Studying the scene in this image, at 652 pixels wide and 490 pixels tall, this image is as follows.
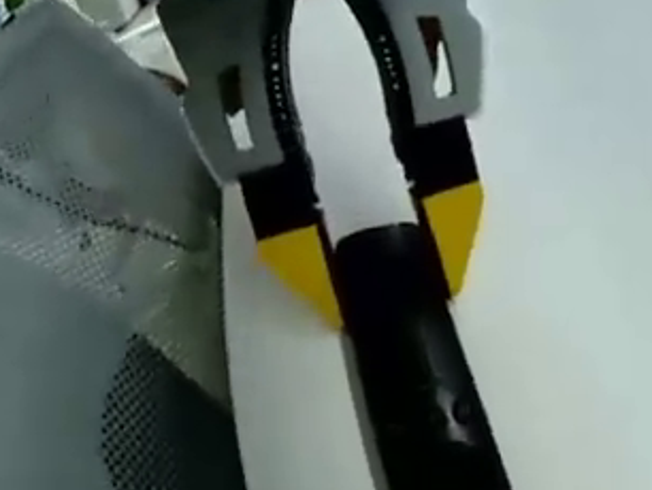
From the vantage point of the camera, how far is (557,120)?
22.5 centimetres

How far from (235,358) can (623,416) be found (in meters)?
0.154

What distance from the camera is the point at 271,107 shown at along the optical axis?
13.3 centimetres

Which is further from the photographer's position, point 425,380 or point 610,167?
point 610,167

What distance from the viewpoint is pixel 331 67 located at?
0.310 metres

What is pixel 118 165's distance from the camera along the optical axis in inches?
9.15

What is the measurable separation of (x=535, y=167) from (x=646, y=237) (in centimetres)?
6.5

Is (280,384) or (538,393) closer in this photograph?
(538,393)

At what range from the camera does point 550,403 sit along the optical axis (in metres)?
0.135

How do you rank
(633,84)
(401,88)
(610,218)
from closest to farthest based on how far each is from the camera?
1. (401,88)
2. (610,218)
3. (633,84)

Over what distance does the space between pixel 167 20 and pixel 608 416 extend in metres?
0.194

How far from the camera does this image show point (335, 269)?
0.163 metres

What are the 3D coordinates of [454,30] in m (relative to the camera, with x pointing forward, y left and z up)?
(0.119, -0.032, 0.064)

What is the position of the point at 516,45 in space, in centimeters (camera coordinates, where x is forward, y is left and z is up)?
(28.5, -12.4, 15.1)

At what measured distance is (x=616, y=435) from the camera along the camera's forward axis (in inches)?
4.74

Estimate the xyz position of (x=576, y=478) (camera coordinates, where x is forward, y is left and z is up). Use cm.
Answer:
(11.7, -8.0, -7.7)

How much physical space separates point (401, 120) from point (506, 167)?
10.0 centimetres

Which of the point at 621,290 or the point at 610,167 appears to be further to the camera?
the point at 610,167

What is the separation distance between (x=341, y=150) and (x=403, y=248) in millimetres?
95

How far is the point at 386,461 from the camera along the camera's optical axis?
134mm

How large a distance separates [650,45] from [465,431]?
337mm

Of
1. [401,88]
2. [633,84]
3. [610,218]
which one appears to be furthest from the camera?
[633,84]

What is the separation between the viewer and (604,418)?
126mm
